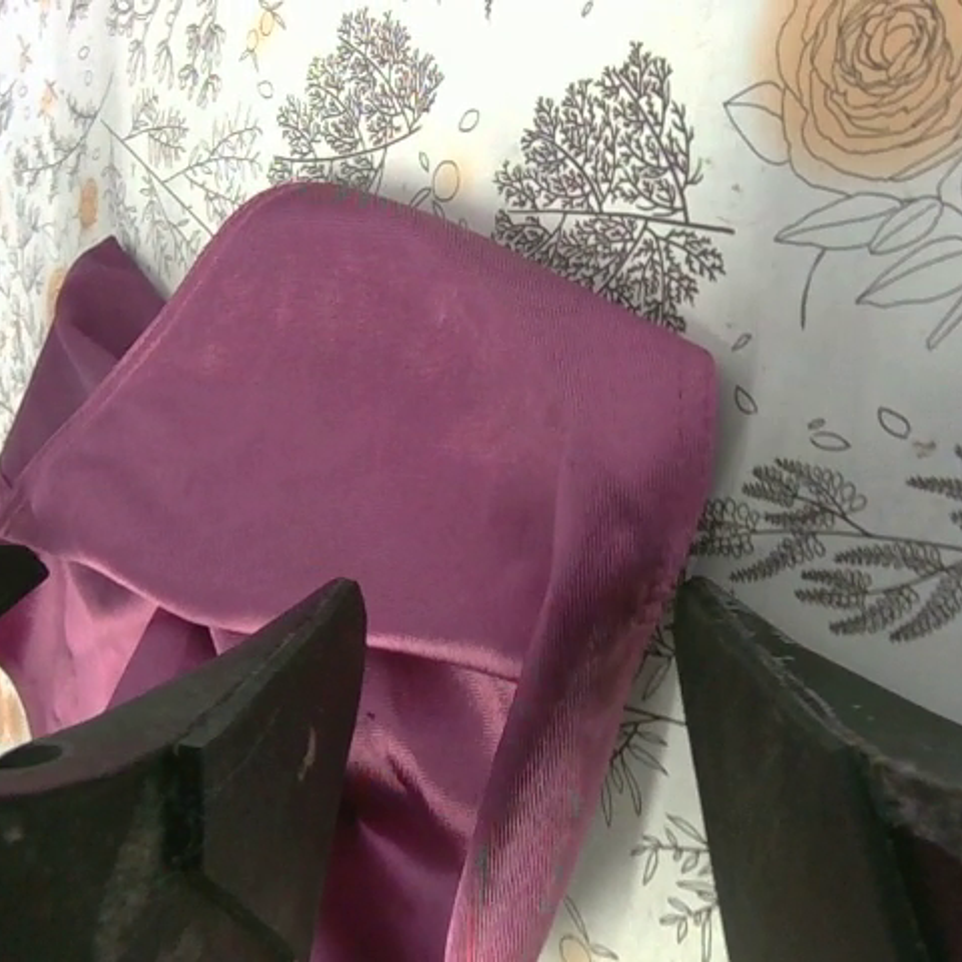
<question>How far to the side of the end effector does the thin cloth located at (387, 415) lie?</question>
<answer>left by 2.9 cm</answer>
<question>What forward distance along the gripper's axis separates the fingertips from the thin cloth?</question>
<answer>5.5 cm</answer>
